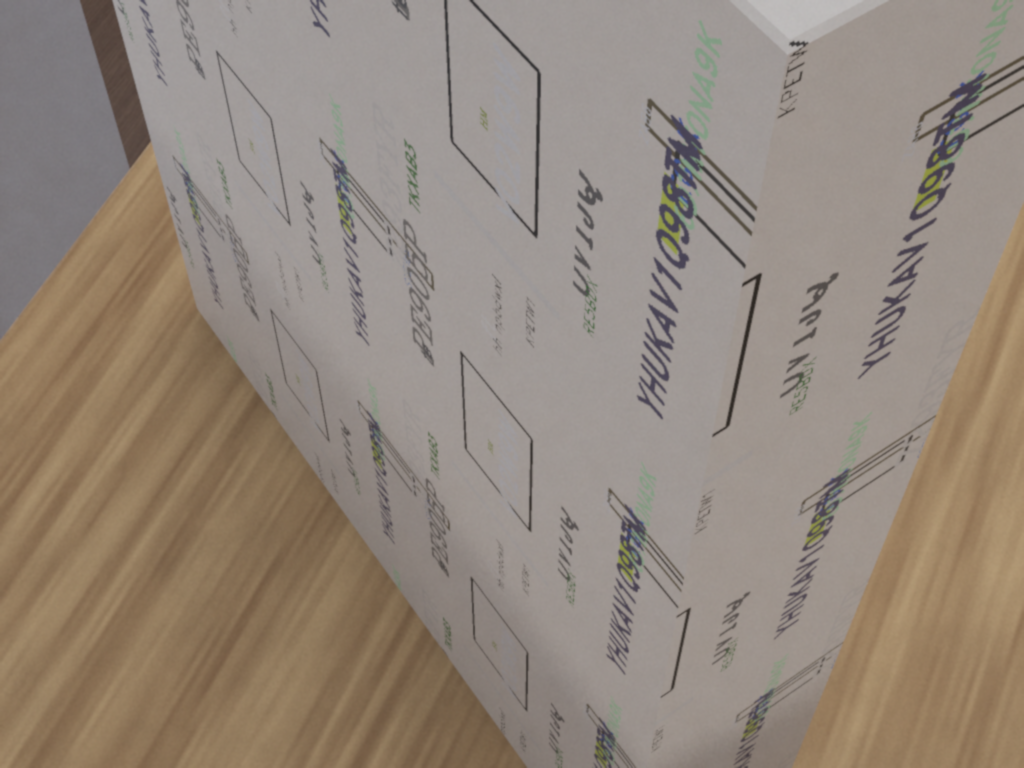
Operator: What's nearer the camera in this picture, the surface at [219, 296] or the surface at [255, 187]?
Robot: surface at [255, 187]
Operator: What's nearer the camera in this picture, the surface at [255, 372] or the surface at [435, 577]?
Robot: surface at [435, 577]
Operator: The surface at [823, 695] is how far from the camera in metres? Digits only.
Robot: 0.411
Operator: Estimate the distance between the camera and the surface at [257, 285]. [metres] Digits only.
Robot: 0.392
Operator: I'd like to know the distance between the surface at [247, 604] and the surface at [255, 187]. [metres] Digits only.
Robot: 0.126
